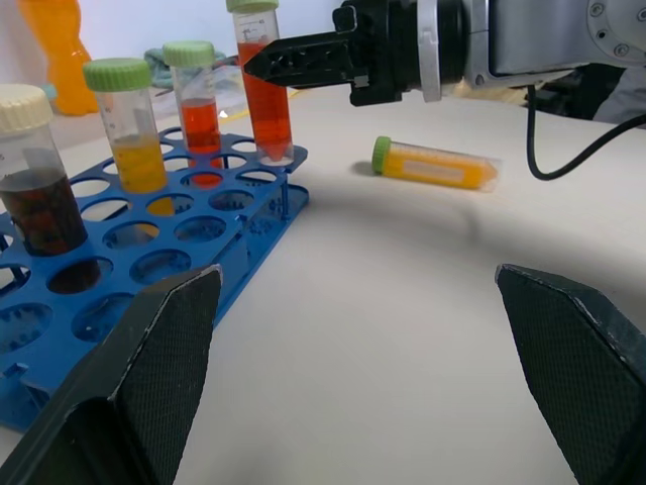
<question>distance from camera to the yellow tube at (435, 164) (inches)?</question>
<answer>14.8 inches.</answer>
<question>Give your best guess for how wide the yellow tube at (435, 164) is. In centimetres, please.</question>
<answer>3.4 centimetres.</answer>
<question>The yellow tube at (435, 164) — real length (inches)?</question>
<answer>4.7 inches.</answer>
